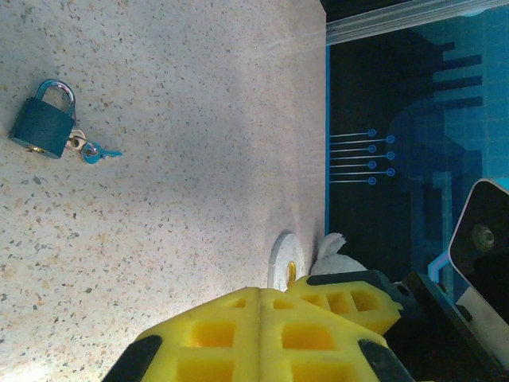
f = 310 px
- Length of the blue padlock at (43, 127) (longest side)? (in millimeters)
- roughly 42 mm
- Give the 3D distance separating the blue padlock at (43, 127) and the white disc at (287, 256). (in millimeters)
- roughly 360 mm
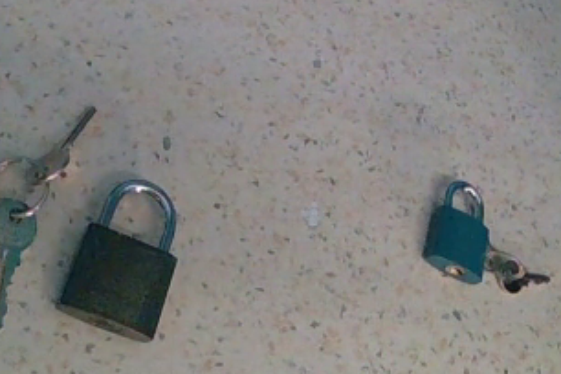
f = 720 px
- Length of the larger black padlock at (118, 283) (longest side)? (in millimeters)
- roughly 51 mm
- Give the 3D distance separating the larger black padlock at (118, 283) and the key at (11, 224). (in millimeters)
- roughly 38 mm
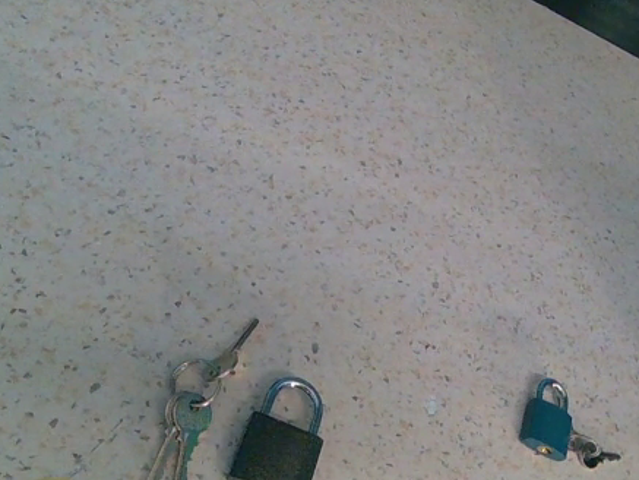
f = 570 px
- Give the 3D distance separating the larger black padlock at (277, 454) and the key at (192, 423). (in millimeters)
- roughly 35 mm
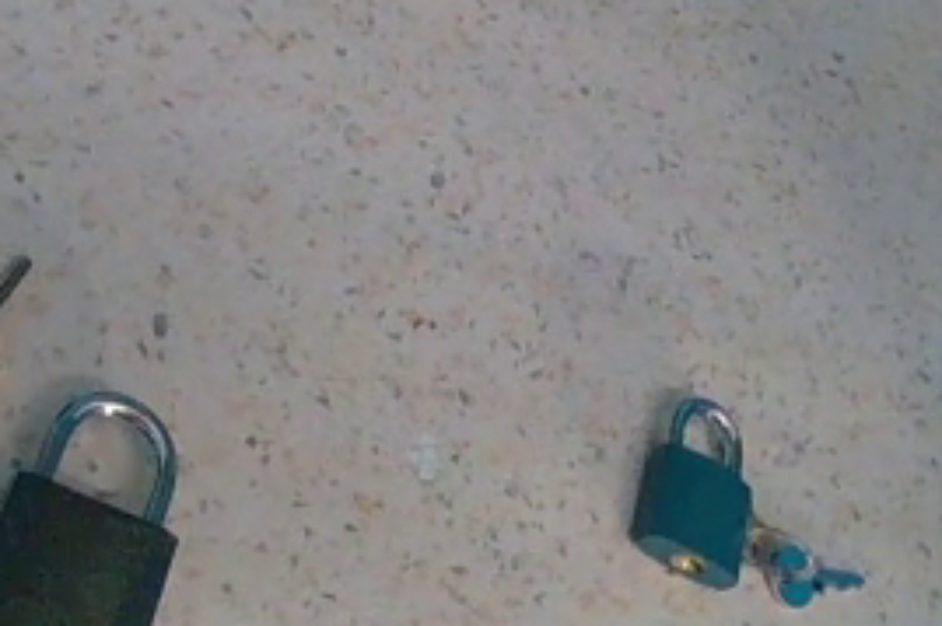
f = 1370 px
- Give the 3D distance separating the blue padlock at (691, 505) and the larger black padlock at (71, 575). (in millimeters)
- roughly 144 mm
